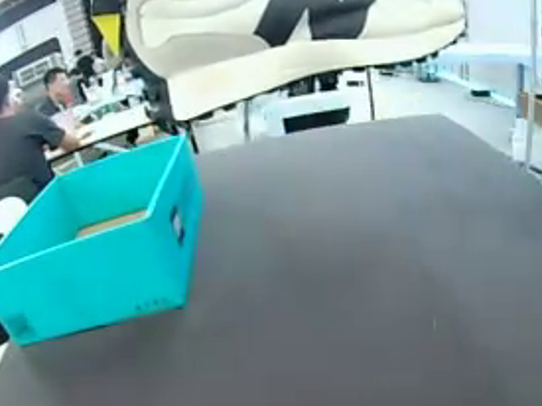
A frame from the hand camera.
Of pixel (186, 308) and pixel (30, 136), the camera is farther from pixel (30, 136).
Pixel (383, 280) sits 20 in from the camera.
The nearer to the camera, of pixel (125, 105) and pixel (474, 40), is pixel (125, 105).
Checking pixel (347, 237) against pixel (213, 16), the farther from the camera turns out to be pixel (347, 237).
The real-world distance between pixel (474, 40) and pixel (213, 16) is approximately 200 in.
The distance from pixel (383, 280) to pixel (347, 237) is 5 in.
